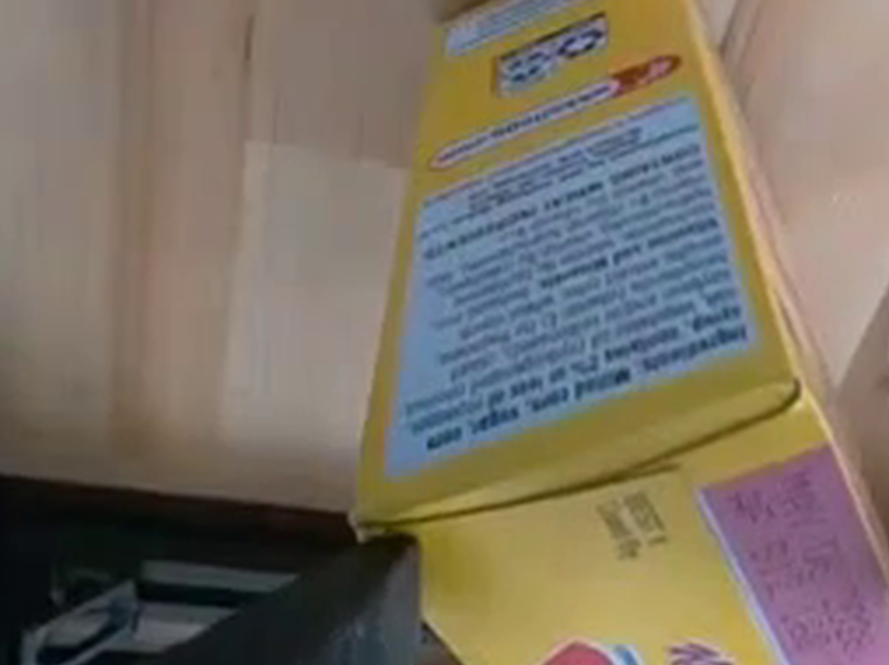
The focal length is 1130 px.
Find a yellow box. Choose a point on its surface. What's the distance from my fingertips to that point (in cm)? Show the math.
Where the fingertips would meet: at (681, 573), depth ≈ 10.9 cm
Yellow box: at (603, 463), depth ≈ 10.1 cm
Forward = object depth − fingertip depth = 10.1 − 10.9 = -0.8 cm
Right of the fingertips ≈ -0.8 cm
Down from the fingertips ≈ -1.1 cm
Distance = √(forward² + right² + down²) = √((-0.8)² + (-0.8)² + (-1.1)²) = 1.6 cm
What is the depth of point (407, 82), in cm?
19.6
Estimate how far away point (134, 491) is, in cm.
24.4
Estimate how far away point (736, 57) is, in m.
0.20
